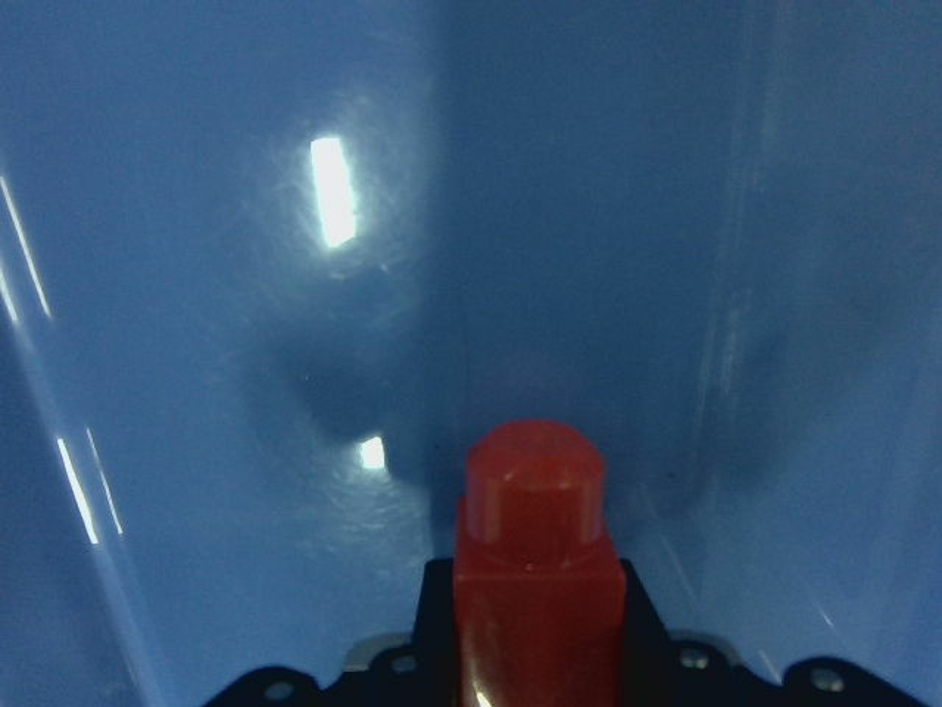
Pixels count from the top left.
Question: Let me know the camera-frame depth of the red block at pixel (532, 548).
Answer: 12.2 centimetres.

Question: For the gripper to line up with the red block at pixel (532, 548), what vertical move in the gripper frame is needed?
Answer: Up 2.7 centimetres.

